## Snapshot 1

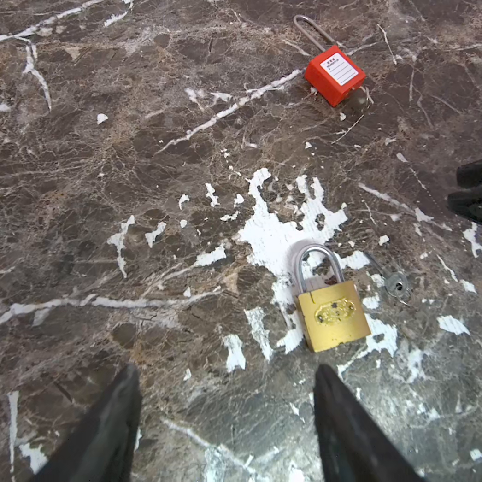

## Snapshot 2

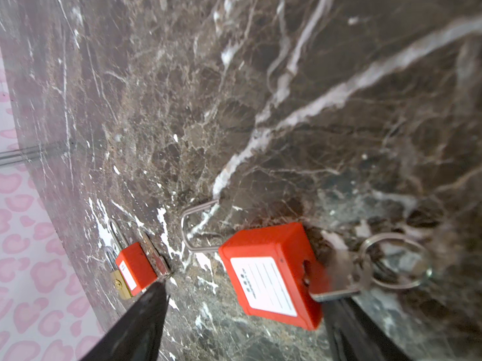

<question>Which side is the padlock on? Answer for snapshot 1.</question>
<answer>Right.</answer>
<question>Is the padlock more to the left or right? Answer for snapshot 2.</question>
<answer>Left.</answer>
